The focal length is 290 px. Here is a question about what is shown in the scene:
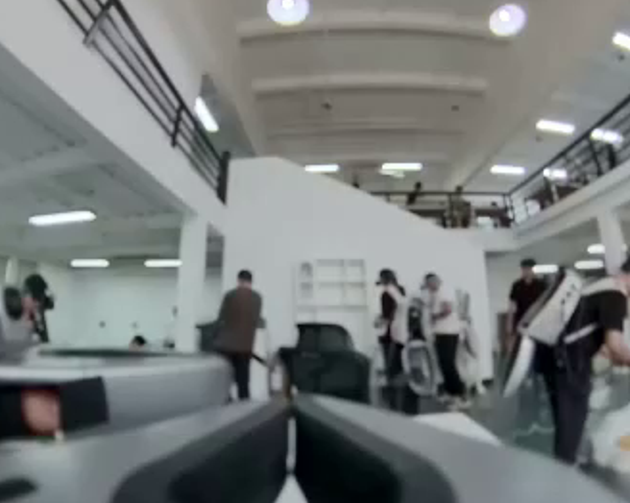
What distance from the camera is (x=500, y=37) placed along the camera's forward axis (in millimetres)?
4416

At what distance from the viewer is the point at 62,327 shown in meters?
5.01

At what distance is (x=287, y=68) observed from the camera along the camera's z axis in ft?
18.25

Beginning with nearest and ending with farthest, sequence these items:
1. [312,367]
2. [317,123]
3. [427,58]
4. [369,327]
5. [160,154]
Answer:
[312,367] < [160,154] < [369,327] < [427,58] < [317,123]

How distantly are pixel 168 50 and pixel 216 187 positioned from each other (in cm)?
214.1

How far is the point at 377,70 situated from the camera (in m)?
5.60

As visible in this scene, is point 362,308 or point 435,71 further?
point 435,71

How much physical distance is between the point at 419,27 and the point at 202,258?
5.39 m

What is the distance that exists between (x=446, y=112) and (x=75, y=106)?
7.46 metres

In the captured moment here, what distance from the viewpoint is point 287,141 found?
7.73m

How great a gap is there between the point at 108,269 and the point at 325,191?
5051mm

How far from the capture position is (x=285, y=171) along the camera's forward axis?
4383 mm

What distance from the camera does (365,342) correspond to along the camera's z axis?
3.64 m

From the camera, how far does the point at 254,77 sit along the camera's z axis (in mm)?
5769

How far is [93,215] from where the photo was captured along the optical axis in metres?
2.98

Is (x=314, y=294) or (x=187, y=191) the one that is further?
(x=314, y=294)

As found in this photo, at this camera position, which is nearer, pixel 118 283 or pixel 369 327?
pixel 369 327

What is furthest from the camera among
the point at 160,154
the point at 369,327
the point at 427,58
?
the point at 427,58

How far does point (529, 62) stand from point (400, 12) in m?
2.58

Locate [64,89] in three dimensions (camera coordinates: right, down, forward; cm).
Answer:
(-154.6, -104.6, 129.7)

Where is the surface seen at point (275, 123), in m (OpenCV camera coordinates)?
(-0.988, -3.336, 7.122)

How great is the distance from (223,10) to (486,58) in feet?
17.12

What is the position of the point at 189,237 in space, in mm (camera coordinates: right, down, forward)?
(-1533, -184, 3318)
